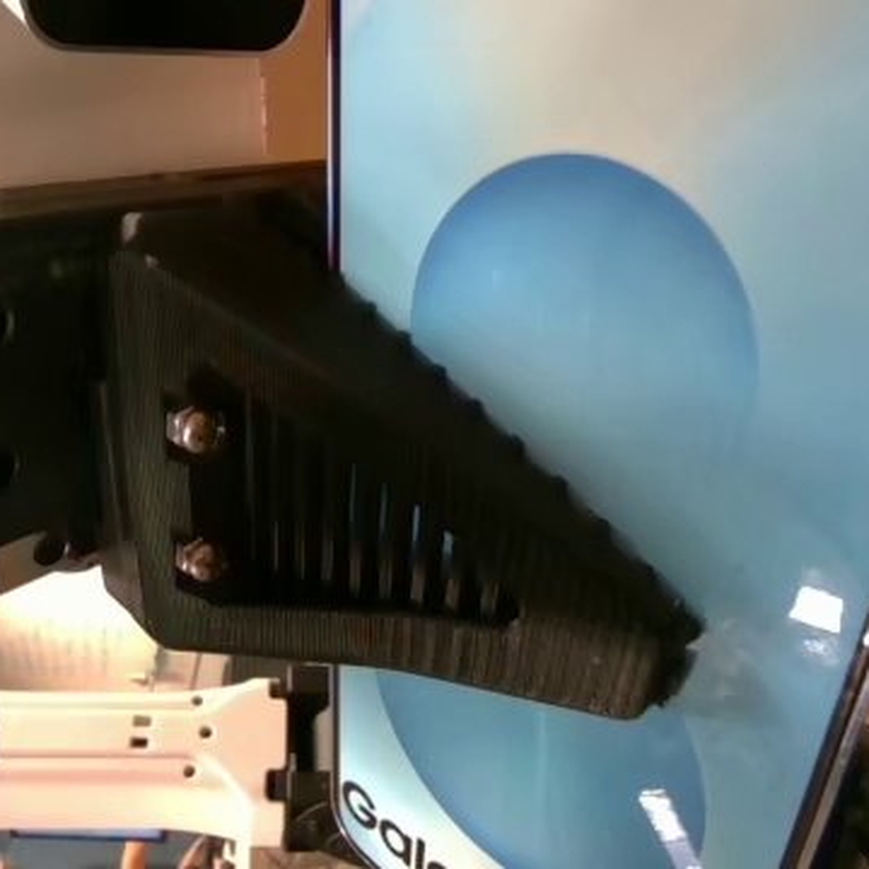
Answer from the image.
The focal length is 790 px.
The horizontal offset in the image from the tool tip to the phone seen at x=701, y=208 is 28 millimetres to the right.
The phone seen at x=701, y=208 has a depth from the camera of 65 millimetres.
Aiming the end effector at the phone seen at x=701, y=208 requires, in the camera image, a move up.
